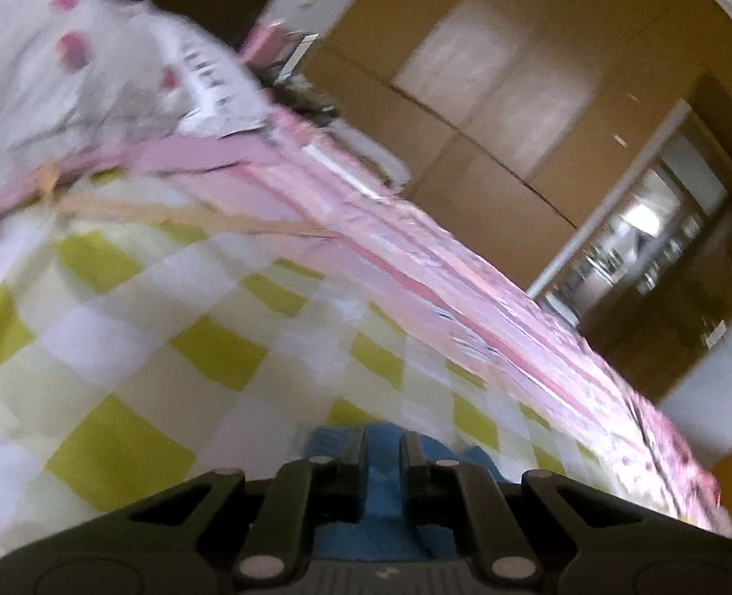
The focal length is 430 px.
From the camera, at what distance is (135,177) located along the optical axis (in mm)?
388

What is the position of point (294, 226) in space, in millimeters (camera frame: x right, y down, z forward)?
(-97, -97, 573)

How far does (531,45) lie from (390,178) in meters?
1.306

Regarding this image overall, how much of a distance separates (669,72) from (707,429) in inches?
80.80

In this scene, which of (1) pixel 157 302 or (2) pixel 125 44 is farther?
(2) pixel 125 44

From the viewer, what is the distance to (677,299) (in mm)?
2538

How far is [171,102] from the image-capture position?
0.432 m

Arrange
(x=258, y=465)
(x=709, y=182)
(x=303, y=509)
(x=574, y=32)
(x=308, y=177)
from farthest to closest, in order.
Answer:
1. (x=709, y=182)
2. (x=574, y=32)
3. (x=308, y=177)
4. (x=258, y=465)
5. (x=303, y=509)

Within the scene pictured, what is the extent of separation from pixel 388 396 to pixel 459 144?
1.985 metres

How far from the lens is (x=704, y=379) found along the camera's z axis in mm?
2005

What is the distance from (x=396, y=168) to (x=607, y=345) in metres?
2.628

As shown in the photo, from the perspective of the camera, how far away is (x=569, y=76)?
1.837 meters

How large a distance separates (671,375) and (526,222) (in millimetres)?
1392

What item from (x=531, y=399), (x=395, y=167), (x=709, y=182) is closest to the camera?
(x=531, y=399)

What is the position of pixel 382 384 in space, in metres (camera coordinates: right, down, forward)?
(0.014, 0.073, 0.356)

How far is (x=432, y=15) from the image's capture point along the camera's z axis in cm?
183.7

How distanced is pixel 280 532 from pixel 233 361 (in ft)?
0.701

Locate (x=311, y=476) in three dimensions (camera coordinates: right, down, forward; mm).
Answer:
(-12, 40, 89)

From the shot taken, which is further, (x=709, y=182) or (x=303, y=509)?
(x=709, y=182)

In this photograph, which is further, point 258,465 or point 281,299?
point 281,299

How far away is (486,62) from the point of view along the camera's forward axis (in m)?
1.887

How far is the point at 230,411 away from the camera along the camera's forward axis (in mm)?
230

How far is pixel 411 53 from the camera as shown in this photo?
1932 millimetres
